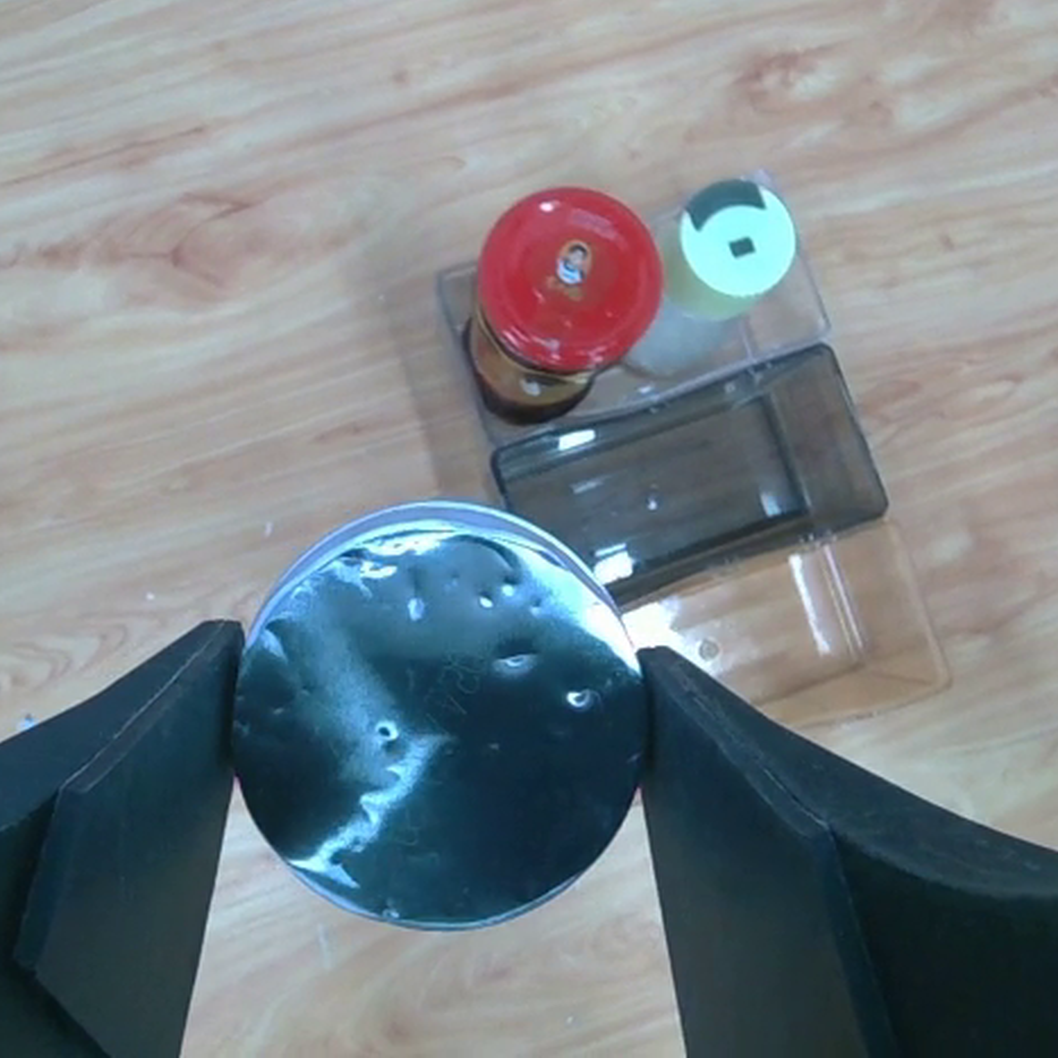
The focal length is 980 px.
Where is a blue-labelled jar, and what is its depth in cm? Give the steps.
Pixel: (438, 741)
Endpoints: (324, 541), (544, 898)
Span in pixels = √((544 - 324)² + (898 - 541)²) = 419 px
True span ≈ 5.5 cm
Depth = focal length × true span / span in pixels = 980 × 5.5 / 419 = 12.9 cm
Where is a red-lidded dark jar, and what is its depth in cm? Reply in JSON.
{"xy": [569, 279], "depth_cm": 34.5}
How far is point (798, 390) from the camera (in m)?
0.460
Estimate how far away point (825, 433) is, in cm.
44.7
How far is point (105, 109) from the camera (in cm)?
48.0
